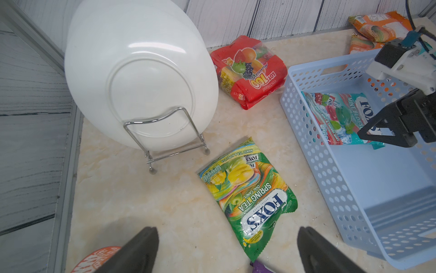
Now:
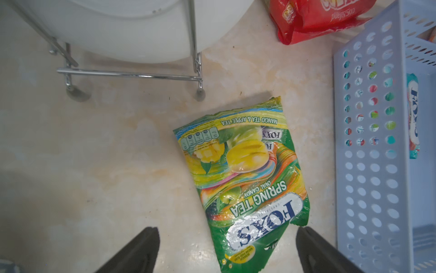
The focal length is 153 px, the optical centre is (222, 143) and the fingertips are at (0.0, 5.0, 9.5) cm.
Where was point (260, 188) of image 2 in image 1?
[253, 191]
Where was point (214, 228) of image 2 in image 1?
[232, 222]
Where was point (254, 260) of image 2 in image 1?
[263, 238]
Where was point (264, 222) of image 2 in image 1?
[262, 211]
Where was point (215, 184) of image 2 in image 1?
[226, 195]
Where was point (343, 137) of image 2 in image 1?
[303, 144]
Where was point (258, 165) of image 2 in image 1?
[248, 177]
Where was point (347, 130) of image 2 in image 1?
[302, 139]
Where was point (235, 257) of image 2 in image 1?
[251, 240]
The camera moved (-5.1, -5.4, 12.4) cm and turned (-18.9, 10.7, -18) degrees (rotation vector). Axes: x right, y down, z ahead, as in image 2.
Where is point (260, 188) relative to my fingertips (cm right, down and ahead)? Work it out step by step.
In image 1: (253, 191)
Lens distortion: small
Without the rotation = (253, 191) rotated by (18.9, -10.7, 18) degrees = (216, 142)
Shift in y = 142 - 188 = -46 px
Pixels from centre = 142 - 143 = -1 px
Depth = (focal length × move down - pixels from centre × move ahead) / shift = (153 × (-5.4) - (-1) × 12.4) / (-46) = (-826.2 - (-12.4)) / (-46) = -813.8 / (-46) = 17.7 cm
Right of the camera ≈ 4.4 cm
Down from the camera ≈ 4.9 cm
From the fingertips = (right, down, depth) - fingertips = (4.4, 4.9, 17.7) - (0.0, 5.0, 9.5) = (4.4, -0.1, 8.2) cm
Between the fingers? no
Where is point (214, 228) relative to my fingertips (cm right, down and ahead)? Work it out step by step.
In image 1: (232, 222)
Lens distortion: small
Without the rotation = (232, 222) rotated by (18.9, -10.7, 18) degrees = (189, 162)
Shift in y = 162 - 228 = -66 px
Pixels from centre = 162 - 143 = 19 px
Depth = (focal length × move down - pixels from centre × move ahead) / shift = (153 × (-5.4) - 19 × 12.4) / (-66) = (-826.2 - 235.6) / (-66) = -1061.8 / (-66) = 16.1 cm
Right of the camera ≈ -0.9 cm
Down from the camera ≈ 8.4 cm
From the fingertips = (right, down, depth) - fingertips = (-0.9, 8.4, 16.1) - (0.0, 5.0, 9.5) = (-0.9, 3.4, 6.6) cm
Between the fingers? no
